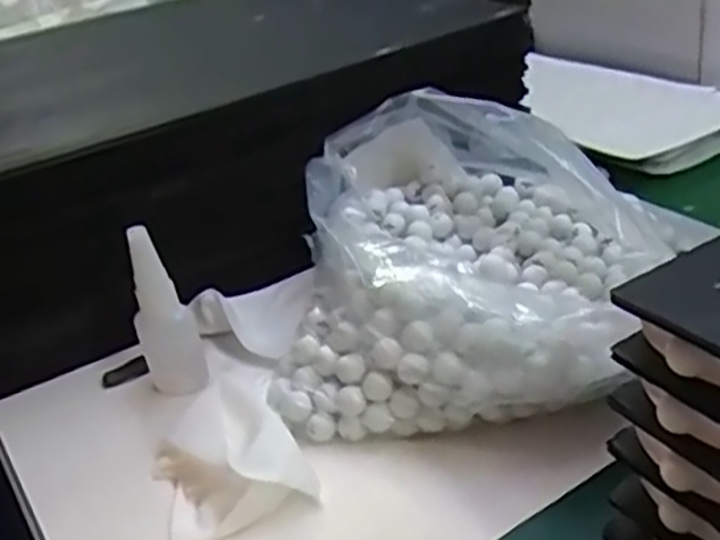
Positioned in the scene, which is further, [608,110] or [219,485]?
[608,110]

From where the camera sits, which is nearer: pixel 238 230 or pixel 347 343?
pixel 347 343

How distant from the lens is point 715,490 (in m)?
0.32

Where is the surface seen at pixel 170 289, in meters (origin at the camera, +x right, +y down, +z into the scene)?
(-0.107, 0.011, 0.486)

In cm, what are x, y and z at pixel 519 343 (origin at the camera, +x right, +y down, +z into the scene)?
(8.1, 3.7, 42.7)

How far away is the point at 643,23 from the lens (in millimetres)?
904

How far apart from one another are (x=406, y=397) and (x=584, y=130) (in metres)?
0.45

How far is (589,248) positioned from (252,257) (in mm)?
230

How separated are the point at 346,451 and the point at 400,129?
24.2cm

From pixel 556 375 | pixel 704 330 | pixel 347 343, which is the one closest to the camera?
pixel 704 330

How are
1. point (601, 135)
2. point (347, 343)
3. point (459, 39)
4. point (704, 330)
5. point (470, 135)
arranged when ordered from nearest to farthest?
point (704, 330)
point (347, 343)
point (470, 135)
point (459, 39)
point (601, 135)

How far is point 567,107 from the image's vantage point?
82.2cm

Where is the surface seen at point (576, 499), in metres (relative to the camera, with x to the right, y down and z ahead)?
(0.105, 0.112, 0.408)

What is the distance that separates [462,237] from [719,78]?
44.5 cm

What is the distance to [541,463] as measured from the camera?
0.43 meters

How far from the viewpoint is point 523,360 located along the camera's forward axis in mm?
424

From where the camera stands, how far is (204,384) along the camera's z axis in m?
0.50

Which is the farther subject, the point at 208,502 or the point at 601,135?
the point at 601,135

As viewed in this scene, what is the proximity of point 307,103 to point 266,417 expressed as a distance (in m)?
0.23

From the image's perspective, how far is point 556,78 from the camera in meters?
0.88

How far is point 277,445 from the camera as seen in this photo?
416 millimetres

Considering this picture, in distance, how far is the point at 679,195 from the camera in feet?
2.44

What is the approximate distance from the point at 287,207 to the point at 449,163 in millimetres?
118
